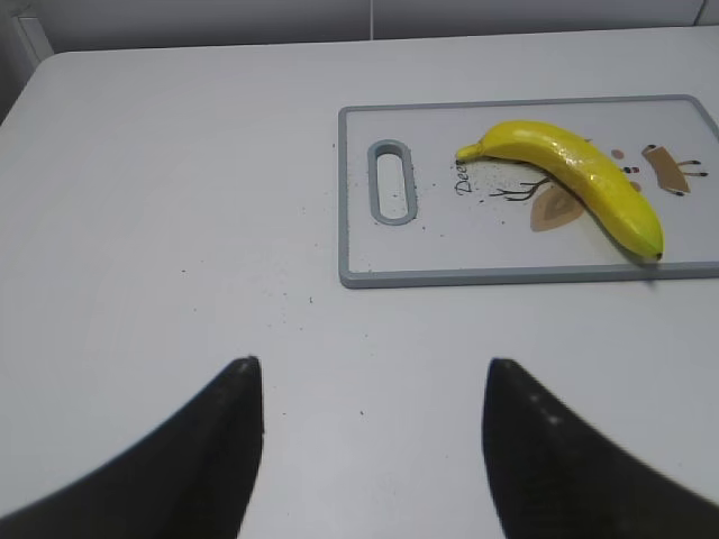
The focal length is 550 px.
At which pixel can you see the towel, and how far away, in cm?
towel not visible
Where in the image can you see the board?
<494, 264>
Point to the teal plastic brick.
not found
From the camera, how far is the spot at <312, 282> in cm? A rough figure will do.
43
